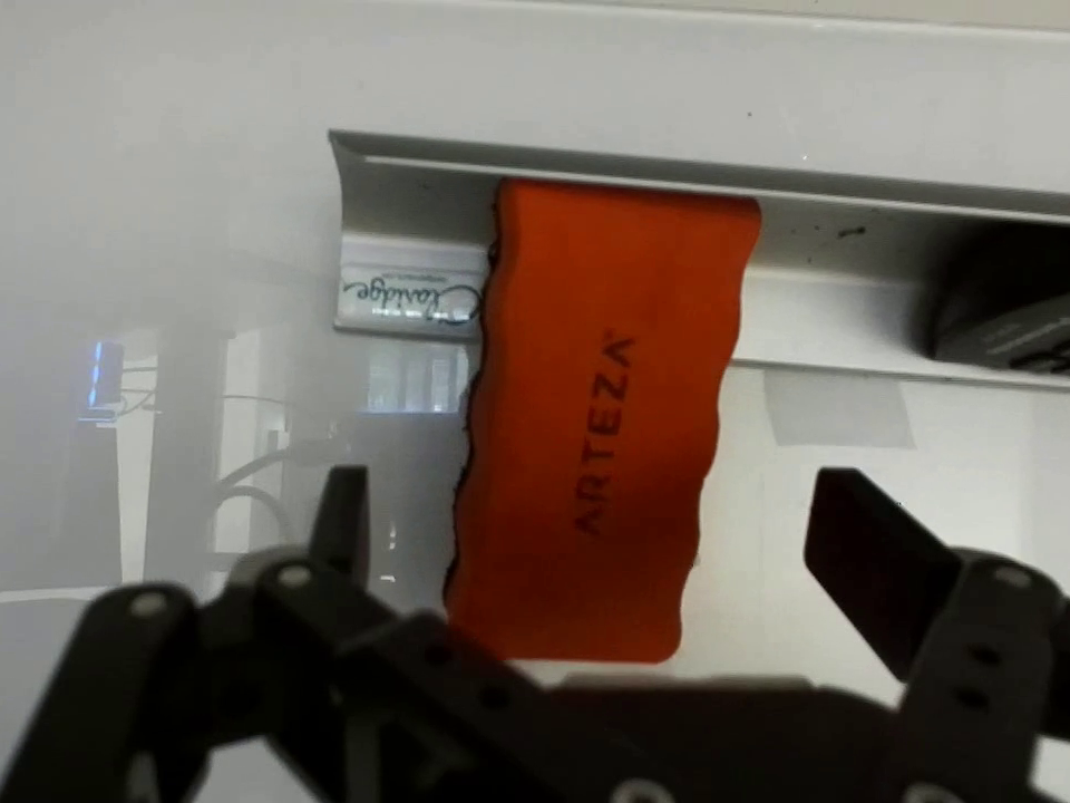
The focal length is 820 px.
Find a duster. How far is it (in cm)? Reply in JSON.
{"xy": [604, 414], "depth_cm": 18.1}
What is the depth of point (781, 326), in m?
0.228
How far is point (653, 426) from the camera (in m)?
0.182
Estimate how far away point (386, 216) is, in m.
0.212
